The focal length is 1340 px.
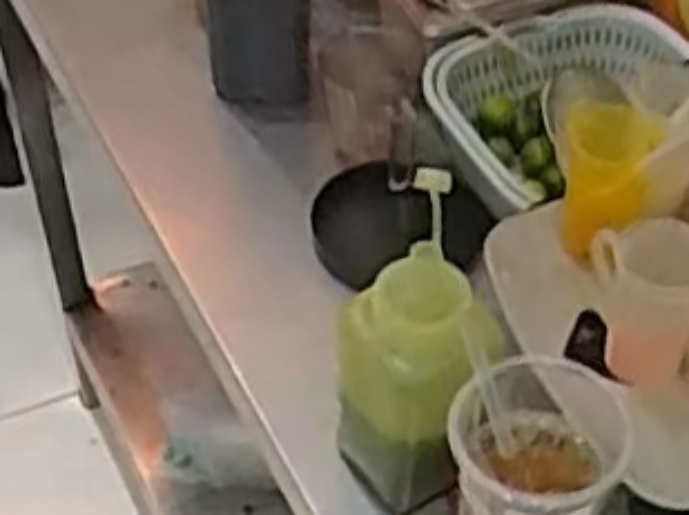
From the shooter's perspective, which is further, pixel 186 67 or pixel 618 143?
pixel 186 67

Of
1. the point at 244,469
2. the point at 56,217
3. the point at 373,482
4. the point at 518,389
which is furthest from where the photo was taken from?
the point at 56,217

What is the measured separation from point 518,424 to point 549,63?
0.40m

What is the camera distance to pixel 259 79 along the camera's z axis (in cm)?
108.2

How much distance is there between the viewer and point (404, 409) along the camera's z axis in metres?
0.72

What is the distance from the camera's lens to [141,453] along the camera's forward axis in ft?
4.96

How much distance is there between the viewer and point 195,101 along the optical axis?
116.7 cm

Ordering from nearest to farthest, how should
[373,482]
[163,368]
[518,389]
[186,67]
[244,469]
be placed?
[518,389] < [373,482] < [186,67] < [244,469] < [163,368]

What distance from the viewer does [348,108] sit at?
3.475ft

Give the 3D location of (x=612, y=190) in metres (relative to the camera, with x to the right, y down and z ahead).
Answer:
(0.155, -0.039, 0.773)

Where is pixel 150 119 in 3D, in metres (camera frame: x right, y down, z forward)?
(-0.165, -0.118, 1.191)

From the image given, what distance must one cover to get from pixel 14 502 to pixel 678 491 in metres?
1.16

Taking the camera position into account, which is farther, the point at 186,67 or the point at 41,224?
the point at 41,224

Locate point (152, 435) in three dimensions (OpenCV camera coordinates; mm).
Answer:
(-211, 198, 1509)

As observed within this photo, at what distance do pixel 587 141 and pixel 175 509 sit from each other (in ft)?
2.82

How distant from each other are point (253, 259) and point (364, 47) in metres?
0.21

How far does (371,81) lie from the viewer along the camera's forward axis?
1.10m

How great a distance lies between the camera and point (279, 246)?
117.2 centimetres

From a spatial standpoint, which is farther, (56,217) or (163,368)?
(56,217)

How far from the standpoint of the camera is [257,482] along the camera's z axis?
1.44 m

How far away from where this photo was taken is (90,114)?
1.25 meters

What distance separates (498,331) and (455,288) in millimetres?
34

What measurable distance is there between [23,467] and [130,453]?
0.24 metres
